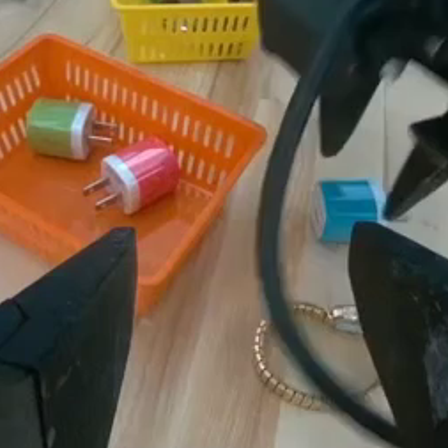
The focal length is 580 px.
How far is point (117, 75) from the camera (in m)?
0.334
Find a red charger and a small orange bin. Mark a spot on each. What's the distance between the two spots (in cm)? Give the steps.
Red charger: at (137, 179), depth ≈ 30.9 cm
Small orange bin: at (177, 115), depth ≈ 32.6 cm
Difference across the image ≈ 4.1 cm
Depth difference = 32.6 - 30.9 = 1.7 cm
Distance = √(difference across the image² + depth difference²) = √(4.1² + 1.7²) = 4.4 cm
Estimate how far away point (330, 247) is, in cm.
32.3
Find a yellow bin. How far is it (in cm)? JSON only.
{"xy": [208, 29], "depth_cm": 40.3}
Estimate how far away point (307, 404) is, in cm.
26.1
